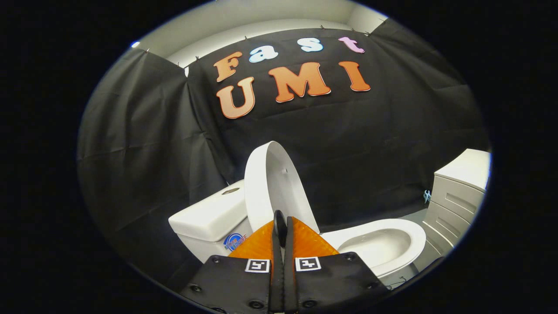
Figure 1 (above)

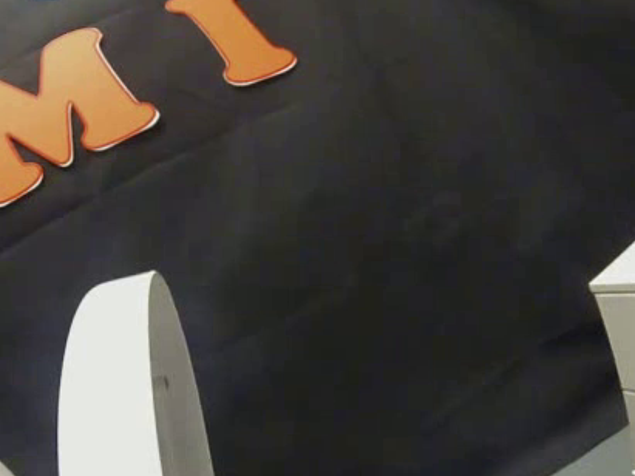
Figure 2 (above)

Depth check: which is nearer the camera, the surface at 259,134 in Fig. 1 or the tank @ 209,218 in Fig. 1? tank @ 209,218 in Fig. 1
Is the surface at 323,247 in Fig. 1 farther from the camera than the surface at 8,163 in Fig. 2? No
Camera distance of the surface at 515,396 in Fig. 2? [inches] 46.1
